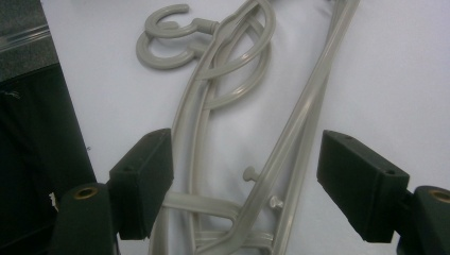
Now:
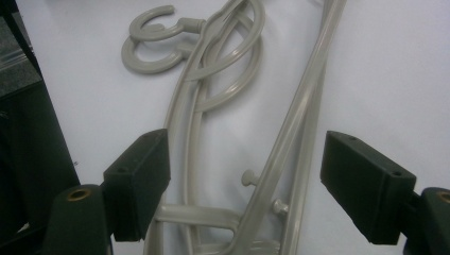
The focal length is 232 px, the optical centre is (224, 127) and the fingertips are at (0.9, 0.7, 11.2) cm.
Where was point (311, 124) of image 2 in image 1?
[311, 127]
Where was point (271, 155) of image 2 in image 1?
[271, 155]
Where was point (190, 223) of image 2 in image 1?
[193, 211]
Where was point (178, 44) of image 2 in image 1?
[191, 42]
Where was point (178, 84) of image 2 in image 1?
[189, 82]
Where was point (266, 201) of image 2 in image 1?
[264, 196]
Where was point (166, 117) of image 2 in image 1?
[176, 112]
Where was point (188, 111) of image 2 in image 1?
[197, 108]
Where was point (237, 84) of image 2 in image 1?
[244, 86]
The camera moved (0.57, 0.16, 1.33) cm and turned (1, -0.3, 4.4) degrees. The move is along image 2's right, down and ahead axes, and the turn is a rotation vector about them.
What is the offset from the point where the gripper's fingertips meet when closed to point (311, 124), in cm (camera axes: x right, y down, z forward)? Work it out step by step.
Match in image 1: (311, 127)
Lens distortion: small
Corrected for the turn = (311, 127) rotated by (-1, 0.3, -4.4) degrees = (312, 124)
Parallax in x = 312 − 311 = 1 px, too small to triangulate
Depth ≈ 18.2 cm
Right of the camera = (x − centre x) × depth / focal length = (311 − 224) × 18.2 / 232 = 6.8 cm
Down from the camera = (y − centre y) × depth / focal length = (124 − 127) × 18.2 / 232 = -0.2 cm
Offset = (right, down, depth) − fingertips = (6.8, -0.2, 18.2) − (0.9, 0.7, 11.2) = (5.9, -0.9, 7.0) cm
Would the fingertips close on that exact spot? no
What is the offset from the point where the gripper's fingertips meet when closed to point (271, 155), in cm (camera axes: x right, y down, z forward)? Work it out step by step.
Match in image 1: (271, 155)
Lens distortion: small
Corrected for the turn = (271, 155) rotated by (-1, 0.3, -4.4) degrees = (275, 155)
Parallax in x = 275 − 271 = 4 px, too small to triangulate
Depth ≈ 16.6 cm
Right of the camera = (x − centre x) × depth / focal length = (271 − 224) × 16.6 / 232 = 3.4 cm
Down from the camera = (y − centre y) × depth / focal length = (155 − 127) × 16.6 / 232 = 2.0 cm
Offset = (right, down, depth) − fingertips = (3.4, 2.0, 16.6) − (0.9, 0.7, 11.2) = (2.5, 1.3, 5.4) cm
Would the fingertips close on that exact spot? no
